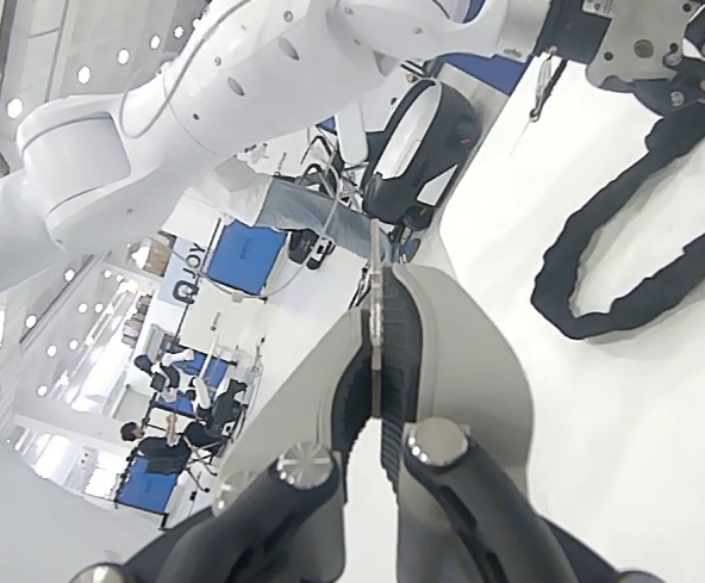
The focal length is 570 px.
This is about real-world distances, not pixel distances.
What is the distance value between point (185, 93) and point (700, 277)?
37.9 centimetres

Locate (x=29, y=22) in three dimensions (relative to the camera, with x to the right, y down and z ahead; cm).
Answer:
(-288.3, -241.8, 506.8)

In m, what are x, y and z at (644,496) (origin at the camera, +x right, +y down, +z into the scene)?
(0.168, 0.117, 0.326)

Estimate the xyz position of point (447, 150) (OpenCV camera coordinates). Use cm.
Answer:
(39.9, -57.9, 240.1)

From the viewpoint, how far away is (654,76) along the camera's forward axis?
0.349 metres

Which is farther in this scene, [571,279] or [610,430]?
[571,279]

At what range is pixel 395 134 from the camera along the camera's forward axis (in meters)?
2.552

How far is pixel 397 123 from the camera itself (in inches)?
102.16

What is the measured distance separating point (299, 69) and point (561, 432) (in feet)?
1.030

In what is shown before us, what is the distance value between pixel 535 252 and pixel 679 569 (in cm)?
31.6

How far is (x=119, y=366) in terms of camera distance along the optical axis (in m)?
5.615

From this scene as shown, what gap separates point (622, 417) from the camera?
0.367 m

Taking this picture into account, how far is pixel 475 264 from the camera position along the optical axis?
0.646 m

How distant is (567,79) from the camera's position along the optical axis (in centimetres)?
65.1

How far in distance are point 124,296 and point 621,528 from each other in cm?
609.3

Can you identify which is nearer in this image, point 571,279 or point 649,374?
point 649,374

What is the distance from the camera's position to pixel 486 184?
727 millimetres

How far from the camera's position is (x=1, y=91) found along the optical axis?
523.3cm

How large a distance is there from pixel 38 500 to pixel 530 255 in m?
0.480

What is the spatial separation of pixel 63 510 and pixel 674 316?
1.567ft
